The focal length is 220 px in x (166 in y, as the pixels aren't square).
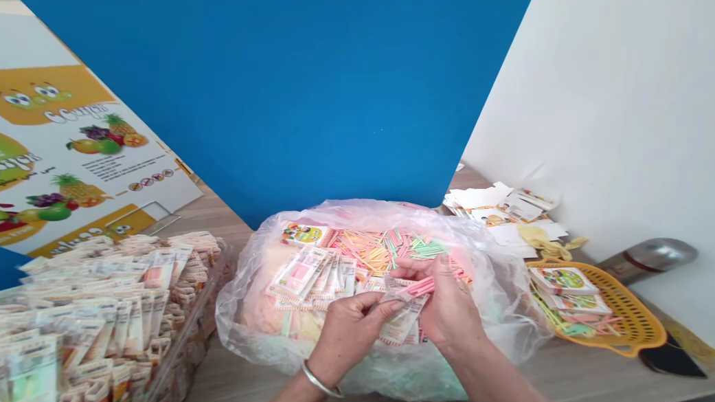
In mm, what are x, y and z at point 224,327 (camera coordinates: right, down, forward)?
(-184, 234, 297)

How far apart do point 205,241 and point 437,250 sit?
48.3cm

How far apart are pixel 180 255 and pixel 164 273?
44 mm

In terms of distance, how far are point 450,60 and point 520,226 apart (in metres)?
0.560

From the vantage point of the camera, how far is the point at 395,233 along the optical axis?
46.2 centimetres

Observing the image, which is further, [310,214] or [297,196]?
[297,196]

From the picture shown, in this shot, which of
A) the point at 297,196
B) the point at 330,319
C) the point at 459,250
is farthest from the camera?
the point at 297,196

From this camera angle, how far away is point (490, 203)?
2.221 ft

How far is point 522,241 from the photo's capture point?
558 mm

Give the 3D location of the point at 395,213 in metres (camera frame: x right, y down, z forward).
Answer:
(0.074, 0.032, 0.413)

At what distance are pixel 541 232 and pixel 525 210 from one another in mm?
102

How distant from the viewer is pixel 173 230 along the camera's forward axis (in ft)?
2.402

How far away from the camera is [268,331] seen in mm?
331

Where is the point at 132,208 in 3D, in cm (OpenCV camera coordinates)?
(-68.6, 3.3, 69.5)

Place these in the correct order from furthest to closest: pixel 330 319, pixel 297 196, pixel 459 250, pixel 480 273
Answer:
1. pixel 297 196
2. pixel 459 250
3. pixel 480 273
4. pixel 330 319

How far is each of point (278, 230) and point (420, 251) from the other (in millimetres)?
288

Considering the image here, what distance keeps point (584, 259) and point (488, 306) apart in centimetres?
46.4

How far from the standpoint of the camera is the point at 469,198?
2.331ft

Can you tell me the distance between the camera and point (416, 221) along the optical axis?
1.276 feet

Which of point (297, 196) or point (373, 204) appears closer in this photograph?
point (373, 204)

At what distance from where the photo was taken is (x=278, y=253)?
408 millimetres

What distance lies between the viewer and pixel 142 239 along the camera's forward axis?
18.64 inches
